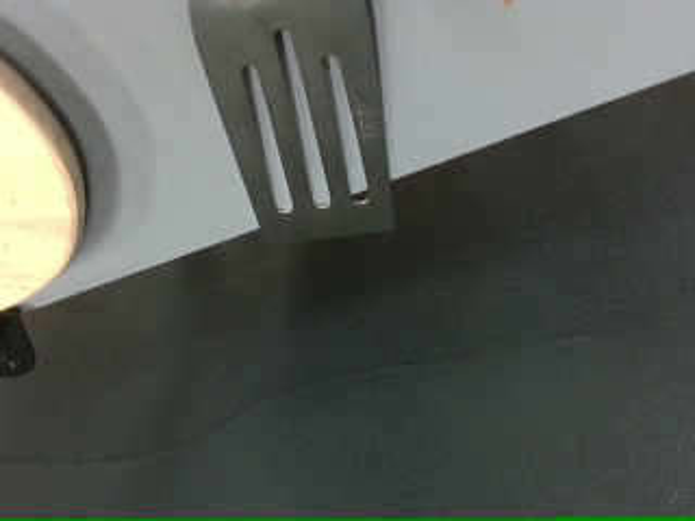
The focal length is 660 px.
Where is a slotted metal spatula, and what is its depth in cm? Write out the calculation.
Location: (250, 40)
Endpoints: (224, 123), (381, 105)
Size in the image = √((381 - 224)² + (123 - 105)²) = 158 px
True size ≈ 4.2 cm
Depth = focal length · true size / size in the image = 660 · 4.2 / 158 = 17.5 cm
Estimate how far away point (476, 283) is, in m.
0.36
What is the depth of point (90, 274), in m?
0.22
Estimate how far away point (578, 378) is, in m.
0.30
